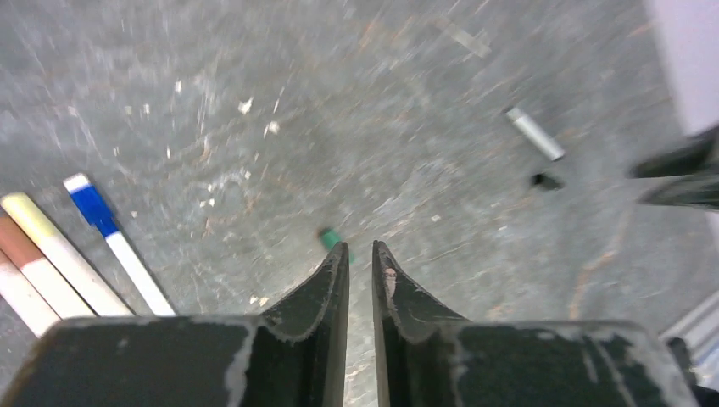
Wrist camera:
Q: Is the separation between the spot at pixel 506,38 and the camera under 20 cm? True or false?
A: false
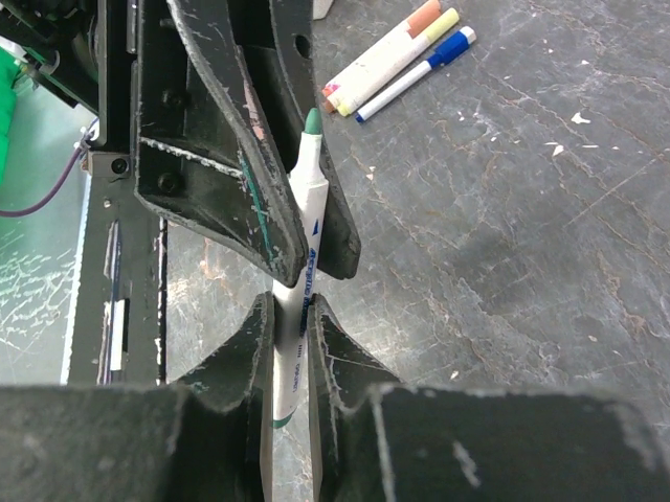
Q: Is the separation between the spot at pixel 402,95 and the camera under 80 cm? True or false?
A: true
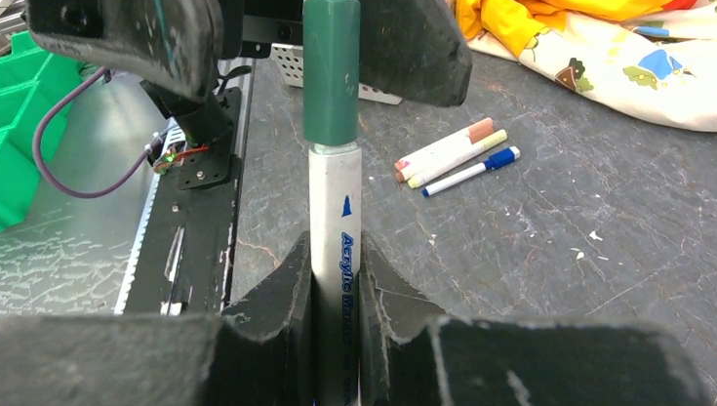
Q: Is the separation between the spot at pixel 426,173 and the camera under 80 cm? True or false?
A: true
